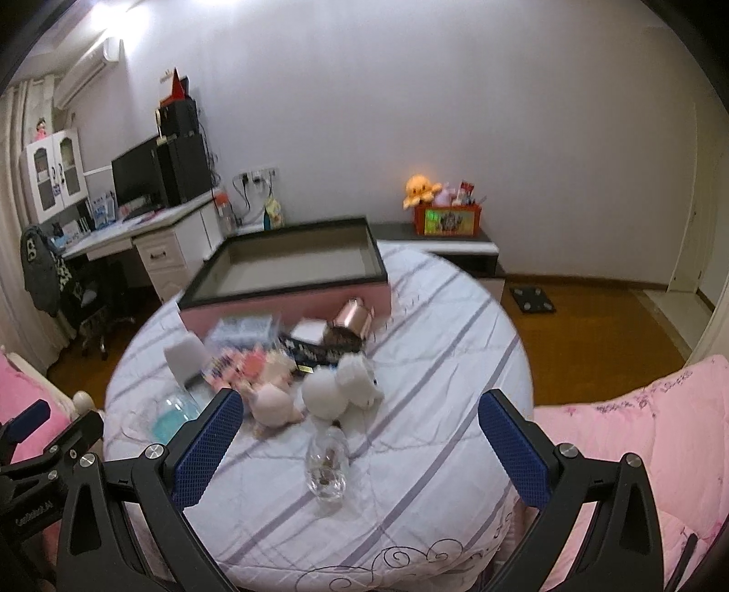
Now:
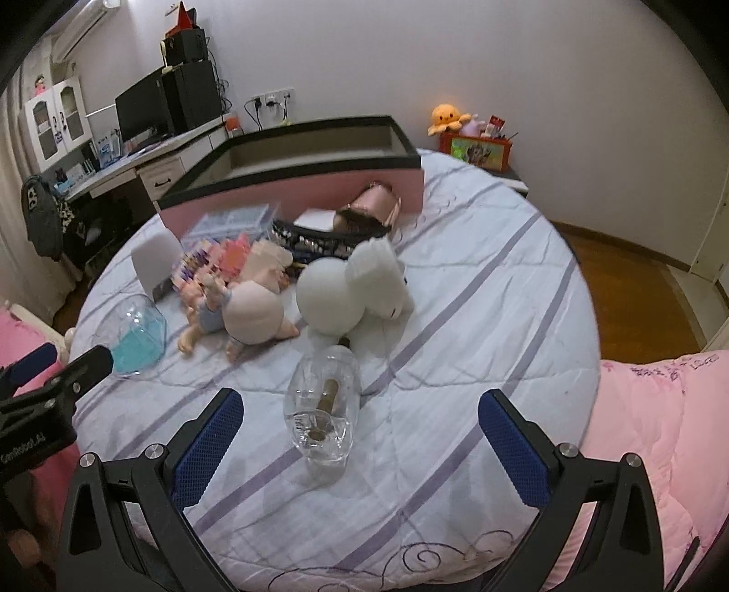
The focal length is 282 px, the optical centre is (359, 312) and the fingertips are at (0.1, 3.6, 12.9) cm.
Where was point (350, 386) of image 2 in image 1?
[342, 452]
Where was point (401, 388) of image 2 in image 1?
[376, 452]
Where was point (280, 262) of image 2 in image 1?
[287, 367]
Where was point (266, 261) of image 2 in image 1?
[278, 369]
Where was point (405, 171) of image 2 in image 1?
[375, 286]
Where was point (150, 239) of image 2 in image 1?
[180, 342]
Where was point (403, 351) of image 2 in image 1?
[376, 428]
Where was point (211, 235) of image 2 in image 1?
[230, 341]
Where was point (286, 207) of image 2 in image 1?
[285, 316]
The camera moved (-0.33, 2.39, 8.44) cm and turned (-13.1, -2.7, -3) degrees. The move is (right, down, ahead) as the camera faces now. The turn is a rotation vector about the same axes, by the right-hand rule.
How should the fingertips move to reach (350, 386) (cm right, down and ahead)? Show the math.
Match in image 1: (342, 452)
Lens distortion: small
Corrected for the turn = (342, 452) rotated by (13.1, 2.7, 3) degrees = (351, 378)
Shift in y = 378 - 386 = -8 px, too small to triangulate
Depth ~ 13.9 cm
Right of the camera ~ -0.4 cm
Down from the camera ~ 3.8 cm
From the fingertips = (right, down, depth) - fingertips = (-0.4, 3.8, 13.9) - (0.1, 3.6, 12.9) = (-0.5, 0.2, 1.0) cm
Would closing now pinch that exact spot? maybe
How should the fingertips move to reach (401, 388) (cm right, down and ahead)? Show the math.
Match in image 1: (376, 452)
Lens distortion: small
Corrected for the turn = (376, 452) rotated by (13.1, 2.7, 3) degrees = (382, 380)
Shift in x = 382 - 401 = -19 px
Pixels from centre = 382 - 359 = 23 px
Depth = (focal length * move right - pixels from centre * move ahead) / shift = (282 * (-0.33) - 23 * 8.44) / (-19) = (-93.06 - 194.12) / (-19) = -287.18 / (-19) = 15.1 cm
Right of the camera ~ 2.4 cm
Down from the camera ~ 4.2 cm
From the fingertips = (right, down, depth) - fingertips = (2.4, 4.2, 15.1) - (0.1, 3.6, 12.9) = (2.3, 0.6, 2.2) cm
Would closing now pinch that exact spot? no
